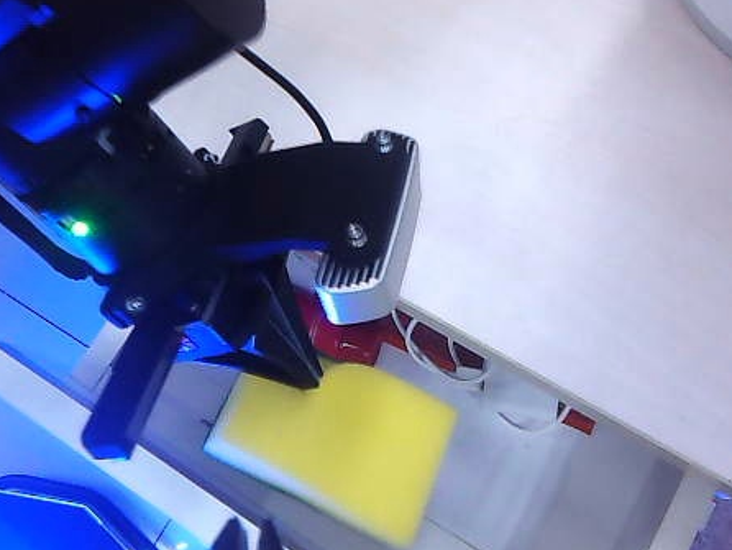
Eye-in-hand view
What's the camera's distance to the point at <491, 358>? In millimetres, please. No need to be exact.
372 millimetres
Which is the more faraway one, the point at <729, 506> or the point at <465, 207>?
the point at <729, 506>
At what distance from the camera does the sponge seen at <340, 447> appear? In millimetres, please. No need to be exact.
345 millimetres
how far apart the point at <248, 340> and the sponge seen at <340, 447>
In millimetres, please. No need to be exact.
84 millimetres
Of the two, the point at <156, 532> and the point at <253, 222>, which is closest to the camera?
the point at <253, 222>
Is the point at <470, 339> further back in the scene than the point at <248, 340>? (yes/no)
yes
